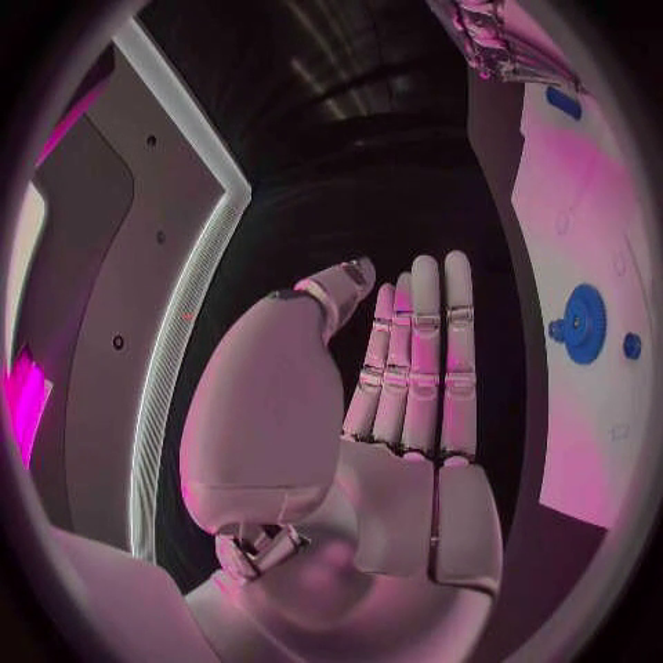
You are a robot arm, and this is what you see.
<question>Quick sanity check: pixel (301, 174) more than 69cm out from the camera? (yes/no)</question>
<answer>Yes</answer>
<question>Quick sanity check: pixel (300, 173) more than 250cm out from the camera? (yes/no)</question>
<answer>No</answer>
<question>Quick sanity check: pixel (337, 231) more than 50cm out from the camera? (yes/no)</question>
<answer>Yes</answer>
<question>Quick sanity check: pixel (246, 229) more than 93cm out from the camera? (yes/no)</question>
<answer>Yes</answer>
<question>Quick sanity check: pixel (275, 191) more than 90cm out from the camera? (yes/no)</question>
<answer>Yes</answer>
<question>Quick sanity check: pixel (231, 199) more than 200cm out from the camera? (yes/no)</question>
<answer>No</answer>
